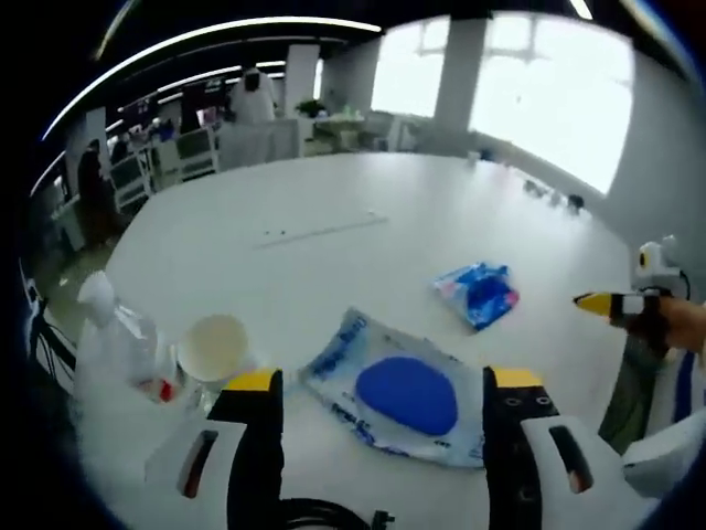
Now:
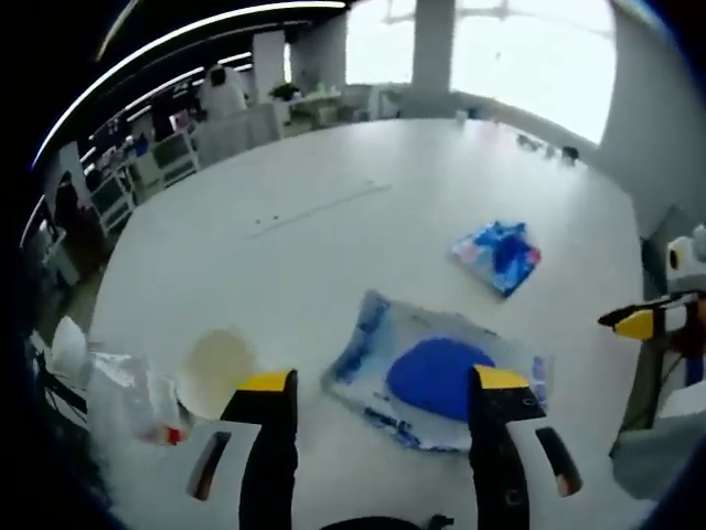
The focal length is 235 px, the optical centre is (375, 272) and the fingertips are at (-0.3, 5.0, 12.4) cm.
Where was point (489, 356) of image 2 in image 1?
[449, 379]
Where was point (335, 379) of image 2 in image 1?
[312, 375]
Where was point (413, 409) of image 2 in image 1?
[374, 411]
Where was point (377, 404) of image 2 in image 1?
[344, 402]
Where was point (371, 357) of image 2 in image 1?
[345, 363]
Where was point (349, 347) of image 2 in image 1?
[326, 350]
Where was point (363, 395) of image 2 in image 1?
[334, 393]
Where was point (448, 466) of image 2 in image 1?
[398, 466]
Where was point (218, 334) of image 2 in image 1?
[217, 318]
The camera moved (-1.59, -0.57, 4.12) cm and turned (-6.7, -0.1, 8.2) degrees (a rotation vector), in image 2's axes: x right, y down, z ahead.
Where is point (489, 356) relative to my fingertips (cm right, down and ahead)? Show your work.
In image 1: (449, 379)
Lens distortion: too large to triangulate
Estimated depth ≈ 20.5 cm
Right of the camera ≈ 11.4 cm
Down from the camera ≈ 8.4 cm
From the fingertips = (right, down, depth) − fingertips = (11.4, 8.4, 20.5) − (-0.3, 5.0, 12.4) = (11.7, 3.4, 8.1) cm
Between the fingers? no
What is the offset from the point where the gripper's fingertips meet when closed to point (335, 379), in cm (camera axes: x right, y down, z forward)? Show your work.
In image 1: (312, 375)
Lens distortion: too large to triangulate
Estimated depth ≈ 18.6 cm
Right of the camera ≈ -3.5 cm
Down from the camera ≈ 9.3 cm
From the fingertips = (right, down, depth) − fingertips = (-3.5, 9.3, 18.6) − (-0.3, 5.0, 12.4) = (-3.2, 4.3, 6.2) cm
Between the fingers? no
